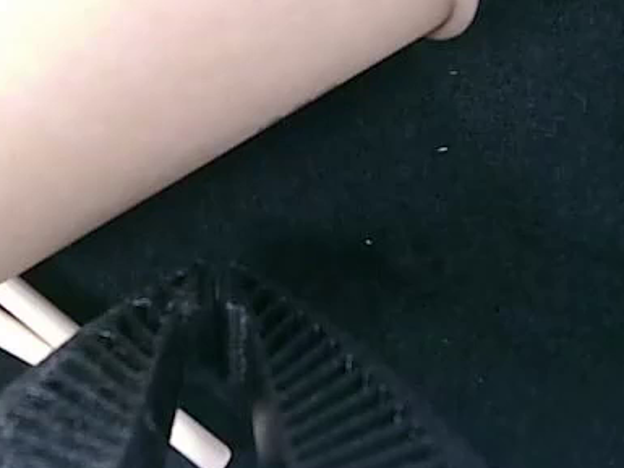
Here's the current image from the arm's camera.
1. Along the viewing direction, how far away is the point at [263, 2]?
9.5 centimetres
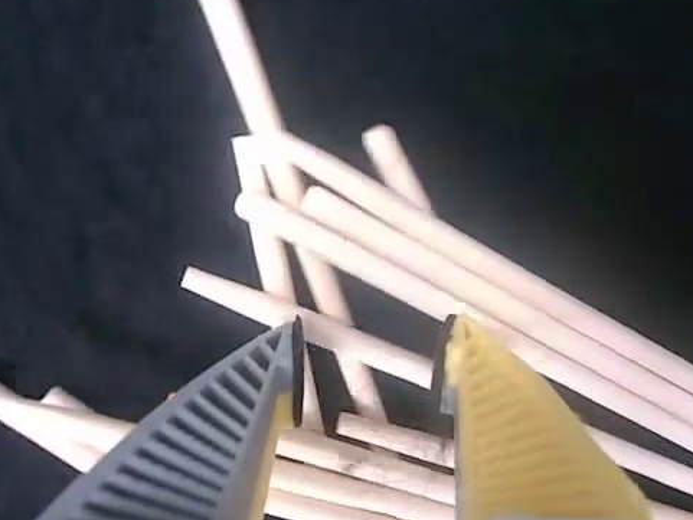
2. Along the viewing direction, how far away is the point at [65, 7]?
11.2 centimetres
